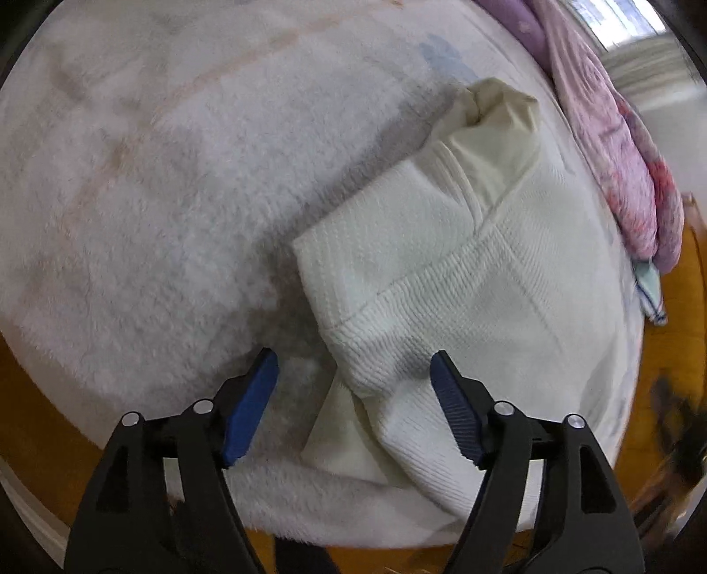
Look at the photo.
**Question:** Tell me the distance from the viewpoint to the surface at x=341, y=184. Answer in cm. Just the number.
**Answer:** 14.2

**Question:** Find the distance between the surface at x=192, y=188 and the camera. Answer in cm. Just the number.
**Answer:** 10.9

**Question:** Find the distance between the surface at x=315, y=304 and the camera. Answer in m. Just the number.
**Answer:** 0.105

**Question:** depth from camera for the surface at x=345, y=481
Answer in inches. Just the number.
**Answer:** 5.0

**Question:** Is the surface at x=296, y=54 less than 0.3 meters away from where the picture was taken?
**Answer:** Yes.

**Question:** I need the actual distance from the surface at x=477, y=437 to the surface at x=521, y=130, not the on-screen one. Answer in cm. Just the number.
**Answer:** 18.6

